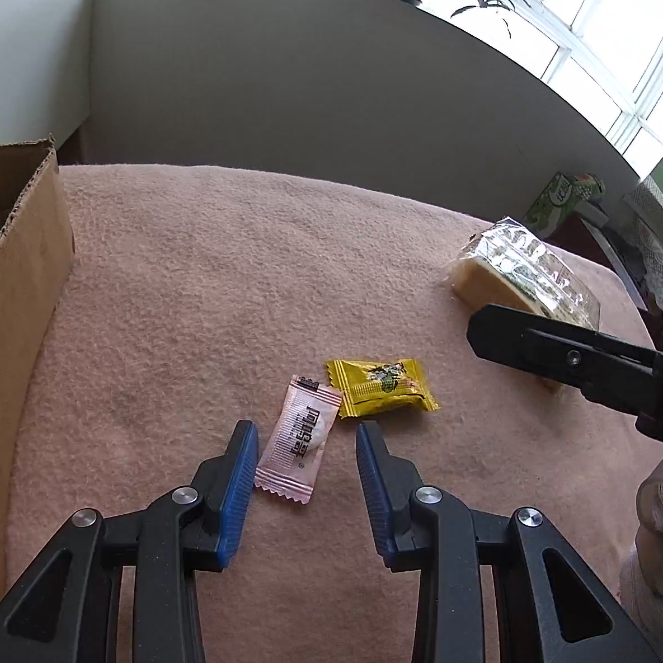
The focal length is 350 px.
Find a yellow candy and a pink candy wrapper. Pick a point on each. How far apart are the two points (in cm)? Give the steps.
Yellow candy: at (380, 387), depth ≈ 14.3 cm
Pink candy wrapper: at (295, 440), depth ≈ 12.4 cm
Offset in the image plane ≈ 3.9 cm
Depth offset = 14.3 − 12.4 = 1.9 cm
Straight-line distance = √(offset in the image plane² + depth offset²) = √(3.9² + 1.9²) = 4.3 cm
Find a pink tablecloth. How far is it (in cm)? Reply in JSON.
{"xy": [203, 305], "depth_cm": 14.8}
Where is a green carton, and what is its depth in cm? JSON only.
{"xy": [562, 199], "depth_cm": 67.2}
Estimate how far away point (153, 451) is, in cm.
11.1
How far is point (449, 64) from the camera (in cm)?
46.3
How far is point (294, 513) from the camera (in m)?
0.11
